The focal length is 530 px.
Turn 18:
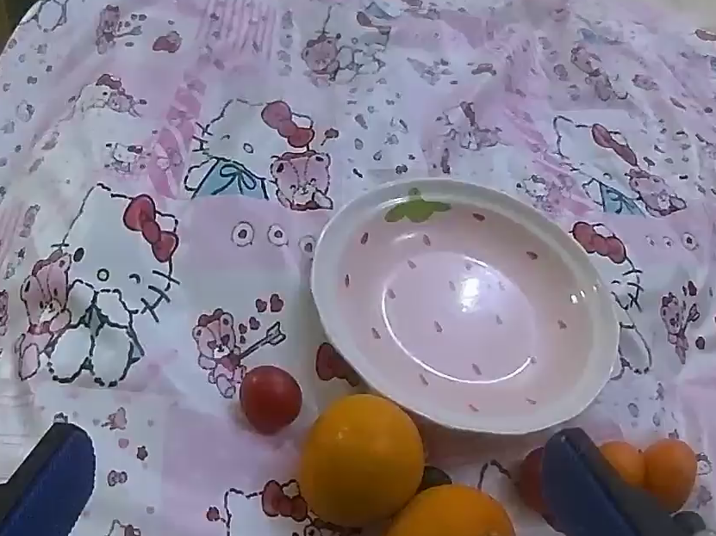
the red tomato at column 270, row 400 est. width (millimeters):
31
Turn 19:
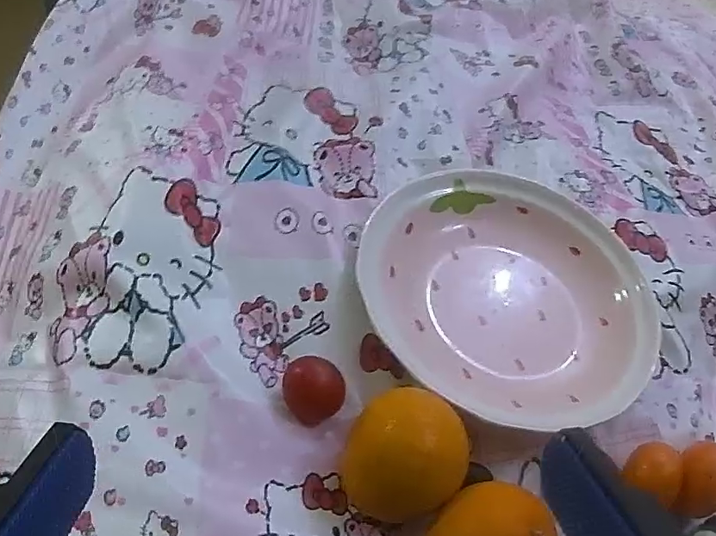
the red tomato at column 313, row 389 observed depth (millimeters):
253
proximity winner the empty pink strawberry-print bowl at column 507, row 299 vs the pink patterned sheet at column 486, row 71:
empty pink strawberry-print bowl
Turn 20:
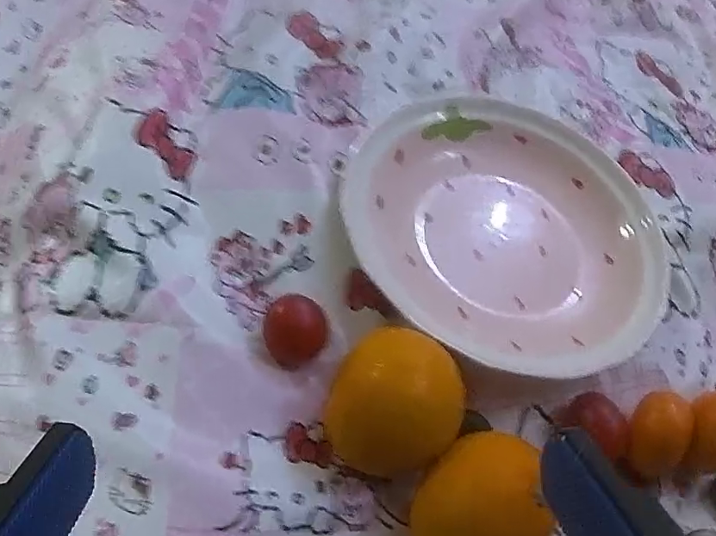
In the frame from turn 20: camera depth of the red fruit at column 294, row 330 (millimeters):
235
